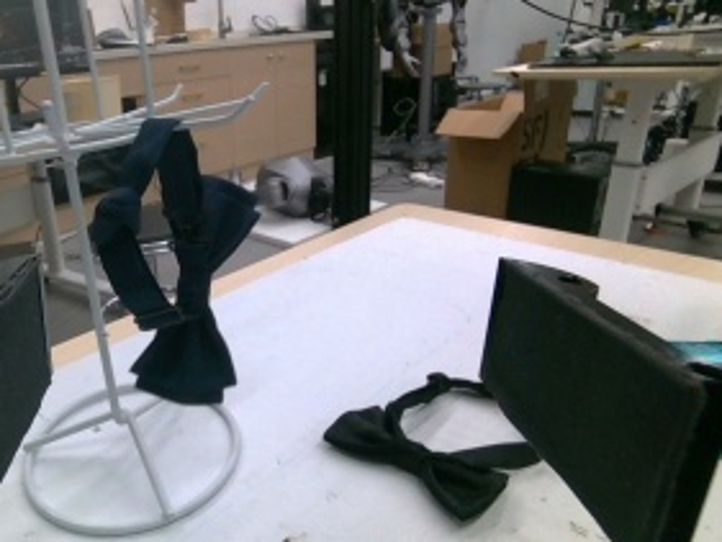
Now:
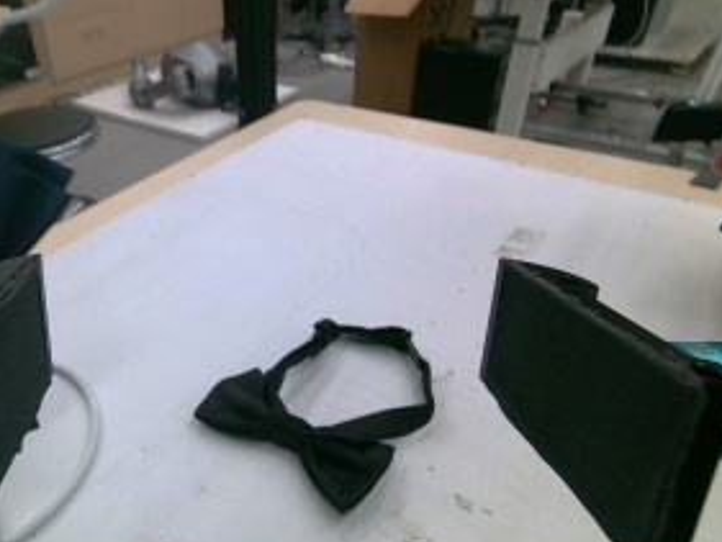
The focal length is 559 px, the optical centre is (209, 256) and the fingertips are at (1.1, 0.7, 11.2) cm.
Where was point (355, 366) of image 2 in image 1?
[467, 413]
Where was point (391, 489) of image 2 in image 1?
[507, 511]
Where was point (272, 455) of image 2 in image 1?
[395, 475]
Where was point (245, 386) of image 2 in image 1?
[367, 418]
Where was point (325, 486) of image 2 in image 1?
[445, 499]
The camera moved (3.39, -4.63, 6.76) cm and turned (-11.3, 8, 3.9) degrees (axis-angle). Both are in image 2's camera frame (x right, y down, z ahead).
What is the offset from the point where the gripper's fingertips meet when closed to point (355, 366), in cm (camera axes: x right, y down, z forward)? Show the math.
Same point in image 1: (467, 413)
Lens distortion: small
Corrected for the turn = (467, 413) rotated by (11.3, -8, -3.9) degrees = (377, 280)
Disparity in y = 280 - 366 = -86 px
Pixels from centre = 280 - 256 = 24 px
Depth = (focal length * move down - pixels from centre * move ahead) / disparity = (559 * (-4.63) - 24 * 6.76) / (-86) = (-2588.17 - 162.24) / (-86) = -2750.41 / (-86) = 32.0 cm
Right of the camera = (x - centre x) * depth / focal length = (355 - 209) * 32.0 / 559 = 8.4 cm
Down from the camera = (y - centre y) * depth / focal length = (366 - 256) * 32.0 / 559 = 6.3 cm
From the fingertips = (right, down, depth) - fingertips = (8.4, 6.3, 32.0) - (1.1, 0.7, 11.2) = (7.3, 5.6, 20.8) cm
Would closing now pinch that exact spot? no
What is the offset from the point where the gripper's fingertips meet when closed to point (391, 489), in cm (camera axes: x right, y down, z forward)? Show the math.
Same point in image 1: (507, 511)
Lens distortion: small
Corrected for the turn = (507, 511) rotated by (11.3, -8, -3.9) degrees = (410, 361)
Disparity in y = 361 - 489 = -128 px
Pixels from centre = 361 - 256 = 105 px
Depth = (focal length * move down - pixels from centre * move ahead) / disparity = (559 * (-4.63) - 105 * 6.76) / (-128) = (-2588.17 - 709.8) / (-128) = -3297.97 / (-128) = 25.8 cm
Right of the camera = (x - centre x) * depth / focal length = (391 - 209) * 25.8 / 559 = 8.4 cm
Down from the camera = (y - centre y) * depth / focal length = (489 - 256) * 25.8 / 559 = 10.8 cm
From the fingertips = (right, down, depth) - fingertips = (8.4, 10.8, 25.8) - (1.1, 0.7, 11.2) = (7.3, 10.1, 14.6) cm
Would closing now pinch that exact spot? no
